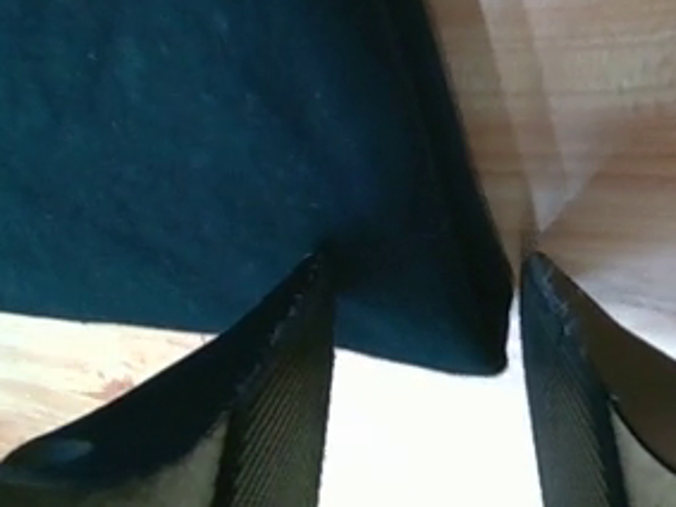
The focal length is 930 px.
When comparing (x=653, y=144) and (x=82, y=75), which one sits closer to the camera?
(x=653, y=144)

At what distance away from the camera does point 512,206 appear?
5.54 inches

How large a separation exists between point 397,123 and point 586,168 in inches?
1.10

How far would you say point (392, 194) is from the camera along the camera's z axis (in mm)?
142

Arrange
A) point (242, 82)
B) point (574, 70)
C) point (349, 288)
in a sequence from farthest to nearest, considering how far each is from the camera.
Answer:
point (349, 288), point (242, 82), point (574, 70)

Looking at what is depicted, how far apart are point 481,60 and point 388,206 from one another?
0.03 meters

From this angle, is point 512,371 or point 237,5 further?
point 512,371

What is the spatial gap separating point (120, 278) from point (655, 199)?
0.11 m

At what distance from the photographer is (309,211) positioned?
0.15 m

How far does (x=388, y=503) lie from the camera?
0.21m

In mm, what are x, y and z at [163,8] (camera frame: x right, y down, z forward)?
(-26, -37, 140)

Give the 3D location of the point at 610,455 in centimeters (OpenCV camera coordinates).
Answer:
(2.3, 1.7, 7.9)

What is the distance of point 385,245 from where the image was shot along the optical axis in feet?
0.49

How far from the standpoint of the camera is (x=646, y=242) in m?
0.13

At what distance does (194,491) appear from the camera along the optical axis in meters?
0.07

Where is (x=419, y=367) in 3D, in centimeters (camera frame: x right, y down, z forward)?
(1.5, 2.0, 16.8)

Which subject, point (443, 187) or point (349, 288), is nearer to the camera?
point (443, 187)

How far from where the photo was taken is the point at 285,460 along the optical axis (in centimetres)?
10.3

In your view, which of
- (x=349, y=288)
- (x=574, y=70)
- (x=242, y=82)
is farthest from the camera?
(x=349, y=288)

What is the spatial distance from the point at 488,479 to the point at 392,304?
0.05 m

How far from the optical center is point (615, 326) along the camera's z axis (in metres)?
0.11

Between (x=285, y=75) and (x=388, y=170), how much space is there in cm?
2.1

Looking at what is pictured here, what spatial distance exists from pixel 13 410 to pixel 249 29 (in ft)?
0.62
